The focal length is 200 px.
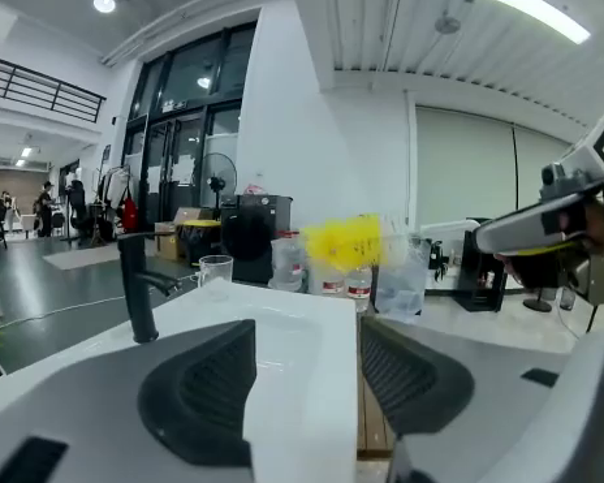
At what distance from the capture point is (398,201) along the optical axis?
223.3cm

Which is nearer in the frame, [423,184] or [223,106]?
[423,184]

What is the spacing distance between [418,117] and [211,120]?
11.012 feet

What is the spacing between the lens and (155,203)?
3344 millimetres

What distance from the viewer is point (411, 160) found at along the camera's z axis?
210.3 centimetres

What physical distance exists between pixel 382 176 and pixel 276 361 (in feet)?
7.918

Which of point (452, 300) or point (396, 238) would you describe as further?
point (452, 300)

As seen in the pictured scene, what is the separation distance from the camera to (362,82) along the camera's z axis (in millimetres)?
2019

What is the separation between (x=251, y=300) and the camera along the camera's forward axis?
479 millimetres

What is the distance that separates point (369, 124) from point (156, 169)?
390.0cm

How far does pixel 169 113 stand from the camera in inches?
116.09

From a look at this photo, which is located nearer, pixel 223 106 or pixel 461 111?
pixel 461 111

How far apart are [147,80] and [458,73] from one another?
20.248 feet

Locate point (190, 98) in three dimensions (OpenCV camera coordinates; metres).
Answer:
(-2.182, -2.723, 2.950)

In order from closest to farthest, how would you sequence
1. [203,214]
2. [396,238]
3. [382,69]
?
[396,238], [382,69], [203,214]

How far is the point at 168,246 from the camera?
7.642 feet

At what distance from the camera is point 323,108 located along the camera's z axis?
7.356ft

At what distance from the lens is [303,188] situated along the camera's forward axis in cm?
245.6

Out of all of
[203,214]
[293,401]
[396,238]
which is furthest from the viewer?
[203,214]

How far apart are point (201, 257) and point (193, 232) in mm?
309

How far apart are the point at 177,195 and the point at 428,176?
13.309ft

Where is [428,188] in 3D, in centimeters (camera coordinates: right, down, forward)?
(163.0, -66.8, 219.3)

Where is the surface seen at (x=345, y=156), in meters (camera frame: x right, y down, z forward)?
(0.546, -1.059, 2.290)
